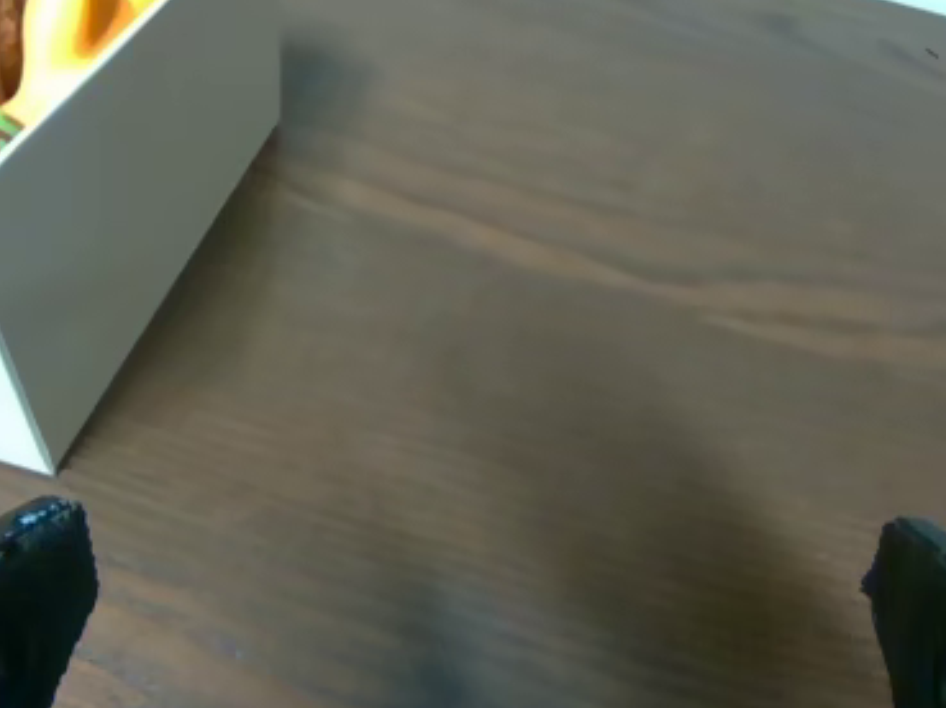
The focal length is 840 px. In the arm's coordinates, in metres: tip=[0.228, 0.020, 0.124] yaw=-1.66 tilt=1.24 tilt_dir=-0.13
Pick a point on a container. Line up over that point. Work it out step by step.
Container: at (73, 252)
Going straight down, the gripper lands: below the image
Error right in the image ≈ -0.100 m
Error up in the image ≈ 0.116 m
Image right, in the arm's axes = (cos(yaw), sin(yaw)) = (cos(-1.66), sin(-1.66)) = (-0.089, -0.996)
Image up, in the arm's axes = (-sin(yaw), cos(yaw)) = (0.996, -0.089)
Move = error right × image right + error up × image up = -0.100 × (-0.089, -0.996) + 0.116 × (0.996, -0.089) = (0.124, 0.089) m
New position = tip + move = (0.228, 0.020) + (0.124, 0.089) = (0.352, 0.109) m
Length of the move = √(0.124² + 0.089²) = 0.153 m
Lined up before moving (within 0.02 m)? 0.153 ≥ 0.02, so no
